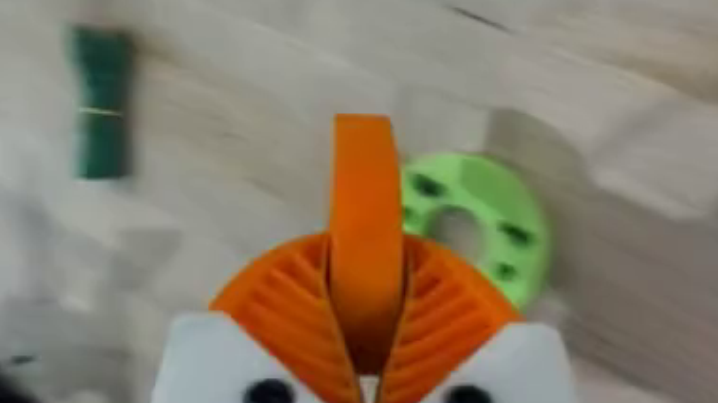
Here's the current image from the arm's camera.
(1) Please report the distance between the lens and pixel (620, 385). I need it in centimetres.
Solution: about 34.3 centimetres
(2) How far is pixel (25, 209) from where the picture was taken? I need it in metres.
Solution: about 0.506 metres
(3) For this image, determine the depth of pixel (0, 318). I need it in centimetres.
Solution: about 53.2 centimetres
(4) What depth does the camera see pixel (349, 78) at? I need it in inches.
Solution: about 15.2 inches
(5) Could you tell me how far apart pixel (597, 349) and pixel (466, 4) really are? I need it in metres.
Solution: about 0.186 metres
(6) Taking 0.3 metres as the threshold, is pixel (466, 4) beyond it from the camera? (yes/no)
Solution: yes
